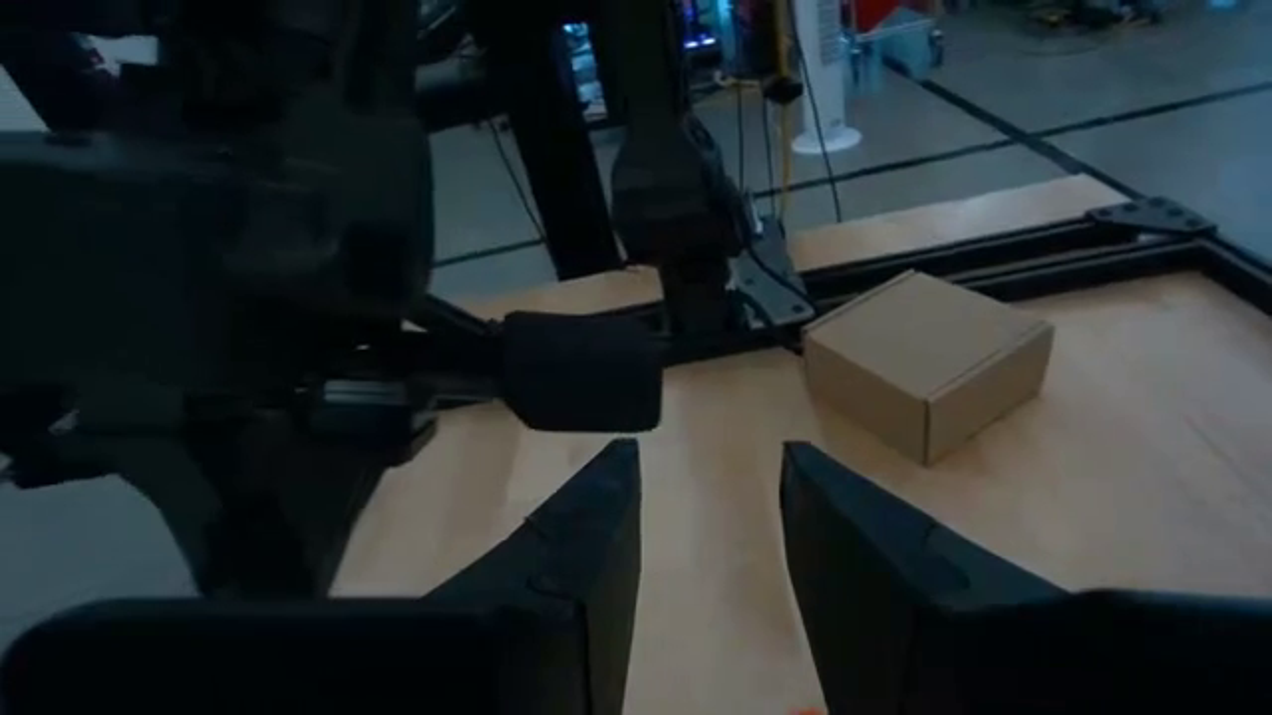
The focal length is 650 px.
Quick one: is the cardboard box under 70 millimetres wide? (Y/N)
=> N
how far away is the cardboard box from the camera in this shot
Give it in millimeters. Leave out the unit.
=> 378
